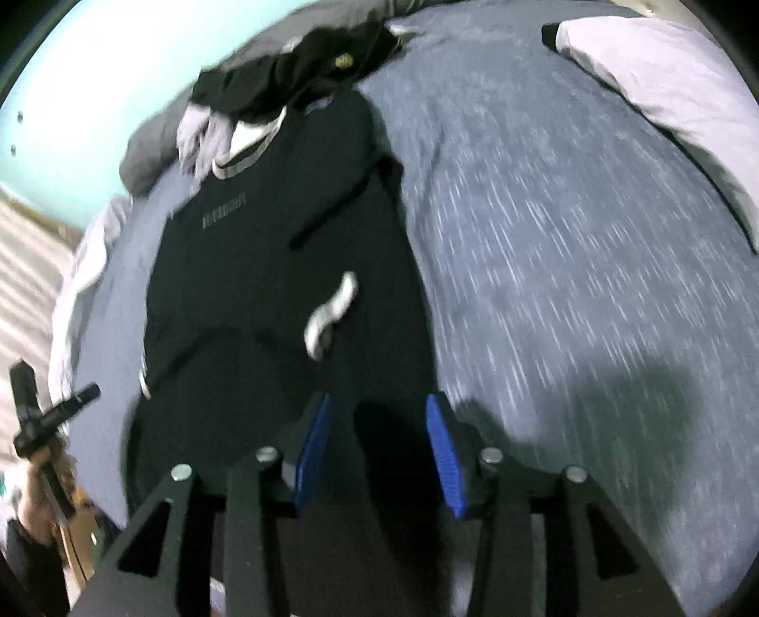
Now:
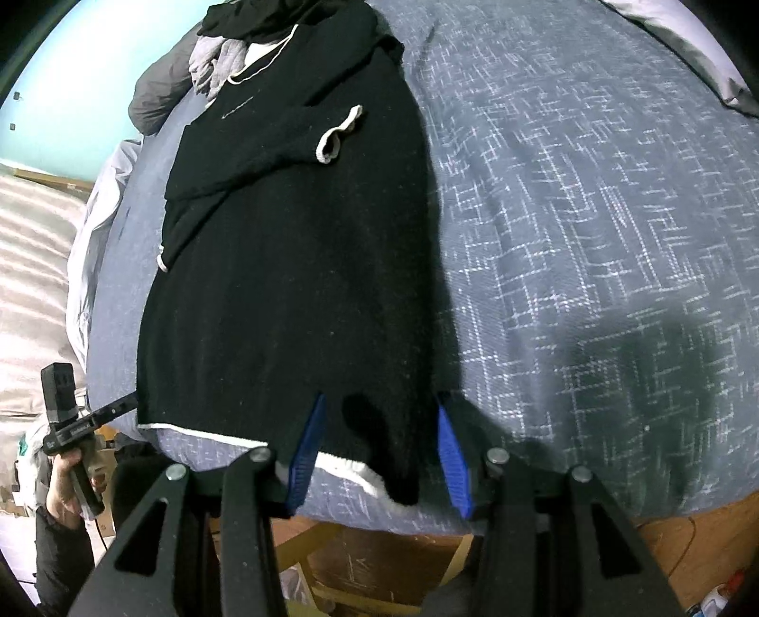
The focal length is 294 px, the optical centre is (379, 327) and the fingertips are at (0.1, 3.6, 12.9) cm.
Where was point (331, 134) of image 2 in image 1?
[323, 324]
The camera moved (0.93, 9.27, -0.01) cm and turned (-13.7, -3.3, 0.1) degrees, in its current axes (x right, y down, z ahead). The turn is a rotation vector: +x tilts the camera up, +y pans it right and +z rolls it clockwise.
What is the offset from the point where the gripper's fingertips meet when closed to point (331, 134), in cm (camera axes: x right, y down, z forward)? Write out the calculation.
Match in image 1: (323, 324)
Lens distortion: too large to triangulate
Depth ~ 17.8 cm
Right of the camera ~ -3.4 cm
Down from the camera ~ -14.1 cm
Offset = (right, down, depth) - fingertips = (-3.4, -14.1, 17.8) - (0.1, 3.6, 12.9) = (-3.5, -17.7, 4.9) cm
Between the fingers? no
